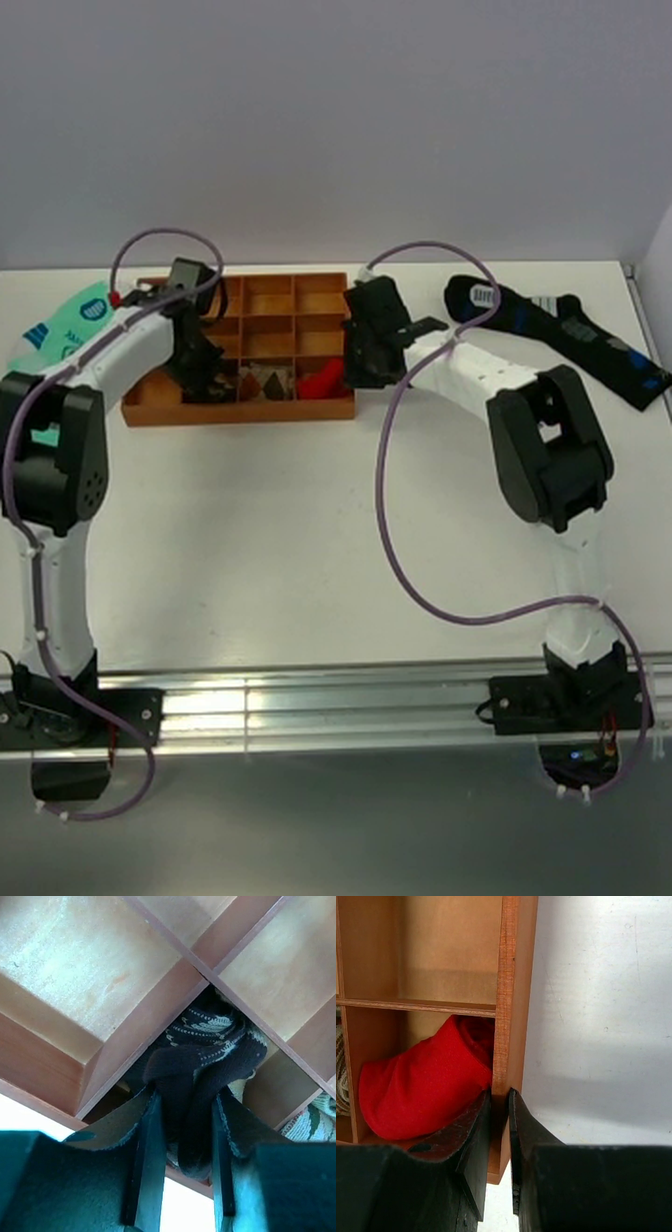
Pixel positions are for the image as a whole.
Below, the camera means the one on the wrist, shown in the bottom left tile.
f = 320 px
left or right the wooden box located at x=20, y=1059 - Left.
